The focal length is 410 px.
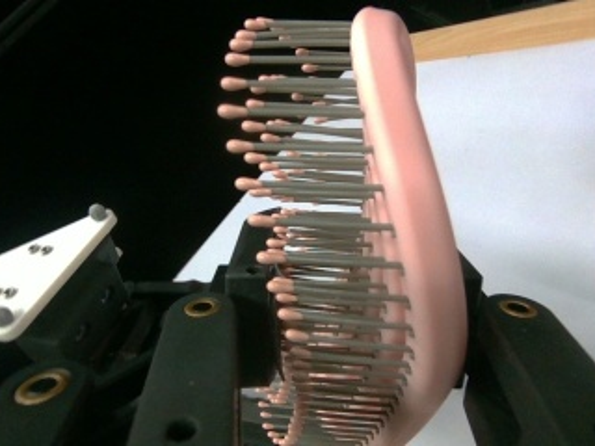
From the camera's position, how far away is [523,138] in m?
0.319

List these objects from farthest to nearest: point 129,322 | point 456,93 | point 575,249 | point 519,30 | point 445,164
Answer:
point 519,30 > point 456,93 > point 445,164 > point 575,249 > point 129,322

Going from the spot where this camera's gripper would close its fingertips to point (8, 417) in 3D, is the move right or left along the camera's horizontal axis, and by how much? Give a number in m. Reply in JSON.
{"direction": "left", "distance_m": 0.045}

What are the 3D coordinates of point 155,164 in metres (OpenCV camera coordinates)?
(-0.374, -0.154, 1.059)

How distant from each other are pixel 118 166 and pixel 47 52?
28.3 centimetres

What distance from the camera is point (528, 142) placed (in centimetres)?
31.4

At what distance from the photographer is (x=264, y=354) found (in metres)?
0.082

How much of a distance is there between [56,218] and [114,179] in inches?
6.25

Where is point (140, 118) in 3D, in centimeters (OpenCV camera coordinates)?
(-39.7, -26.5, 101.5)

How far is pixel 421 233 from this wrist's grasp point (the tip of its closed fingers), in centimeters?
5.2

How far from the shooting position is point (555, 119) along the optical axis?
1.025 feet

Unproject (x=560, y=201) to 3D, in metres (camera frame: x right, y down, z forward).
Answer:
(0.175, -0.014, 0.269)

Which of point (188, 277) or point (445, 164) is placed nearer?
point (445, 164)

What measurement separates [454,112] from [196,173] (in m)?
0.867

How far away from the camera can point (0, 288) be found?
0.143 m

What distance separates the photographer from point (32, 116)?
2.878ft

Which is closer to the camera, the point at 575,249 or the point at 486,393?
the point at 486,393

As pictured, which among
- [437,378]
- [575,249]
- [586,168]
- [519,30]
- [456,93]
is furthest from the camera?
[519,30]

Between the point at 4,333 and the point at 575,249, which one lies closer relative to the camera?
the point at 4,333

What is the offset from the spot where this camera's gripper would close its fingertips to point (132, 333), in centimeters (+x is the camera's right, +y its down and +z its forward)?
(-8.1, 4.3, 6.6)

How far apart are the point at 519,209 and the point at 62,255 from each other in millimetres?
279

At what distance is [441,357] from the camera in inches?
2.60

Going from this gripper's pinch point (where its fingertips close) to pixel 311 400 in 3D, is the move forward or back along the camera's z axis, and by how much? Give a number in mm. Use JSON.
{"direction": "back", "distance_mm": 22}

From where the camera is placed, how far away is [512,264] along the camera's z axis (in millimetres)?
261

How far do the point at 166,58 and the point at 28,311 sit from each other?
40.84 inches

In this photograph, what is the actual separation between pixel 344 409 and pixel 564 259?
21.8 cm

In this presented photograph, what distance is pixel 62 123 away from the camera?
2.993ft
